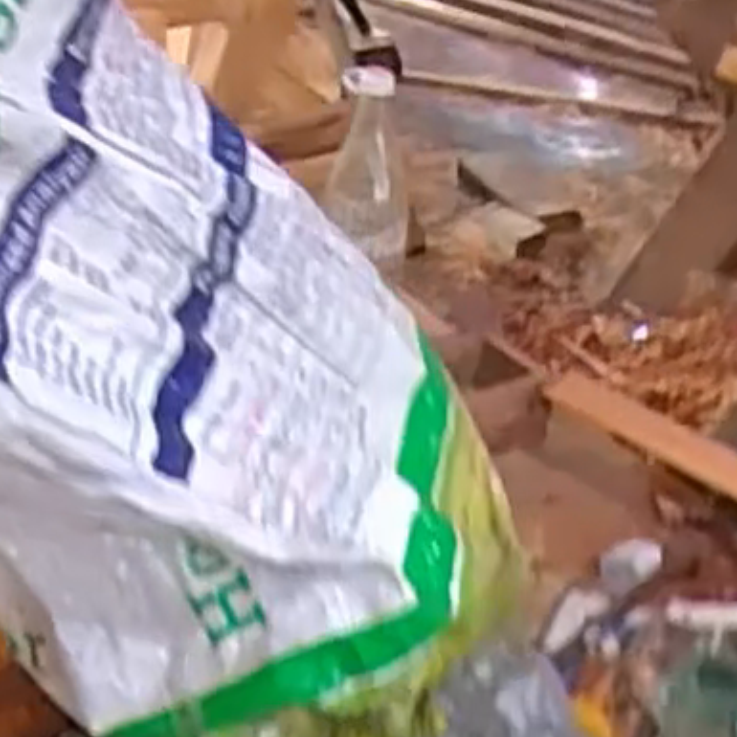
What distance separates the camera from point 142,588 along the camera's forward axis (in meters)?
0.646

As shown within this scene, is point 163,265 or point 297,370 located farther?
point 297,370

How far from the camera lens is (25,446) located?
494mm

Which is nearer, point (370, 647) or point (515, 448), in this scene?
point (370, 647)

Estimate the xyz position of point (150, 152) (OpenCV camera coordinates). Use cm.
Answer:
(-10.1, -9.9, 59.0)

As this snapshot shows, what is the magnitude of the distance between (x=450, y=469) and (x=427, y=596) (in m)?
0.109

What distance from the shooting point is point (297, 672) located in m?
0.636

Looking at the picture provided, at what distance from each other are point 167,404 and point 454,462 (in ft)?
0.726

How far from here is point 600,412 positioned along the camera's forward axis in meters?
1.150

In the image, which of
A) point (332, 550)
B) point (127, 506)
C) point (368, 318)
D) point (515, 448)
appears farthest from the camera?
point (515, 448)

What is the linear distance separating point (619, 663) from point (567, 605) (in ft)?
0.211

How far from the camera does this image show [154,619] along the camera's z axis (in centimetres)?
65.3

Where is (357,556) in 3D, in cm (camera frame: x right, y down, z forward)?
(-0.6, 9.1, 62.9)

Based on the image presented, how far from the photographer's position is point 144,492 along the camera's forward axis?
0.536m

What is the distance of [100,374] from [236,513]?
8.8 cm

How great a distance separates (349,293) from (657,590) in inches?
18.50

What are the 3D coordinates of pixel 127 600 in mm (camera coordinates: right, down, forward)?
(-122, 118, 645)

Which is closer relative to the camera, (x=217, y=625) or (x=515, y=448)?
(x=217, y=625)

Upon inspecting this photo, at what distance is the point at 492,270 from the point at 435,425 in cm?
225.2

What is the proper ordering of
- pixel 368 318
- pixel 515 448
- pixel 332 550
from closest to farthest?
pixel 332 550, pixel 368 318, pixel 515 448

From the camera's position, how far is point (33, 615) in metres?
0.658

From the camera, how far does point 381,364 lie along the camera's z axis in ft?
2.310

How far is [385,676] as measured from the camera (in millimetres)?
646
